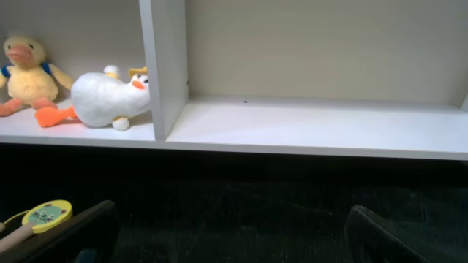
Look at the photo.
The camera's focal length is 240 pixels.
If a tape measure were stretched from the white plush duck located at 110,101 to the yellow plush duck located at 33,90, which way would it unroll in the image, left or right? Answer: left
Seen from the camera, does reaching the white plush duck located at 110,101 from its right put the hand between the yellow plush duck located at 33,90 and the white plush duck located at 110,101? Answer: no
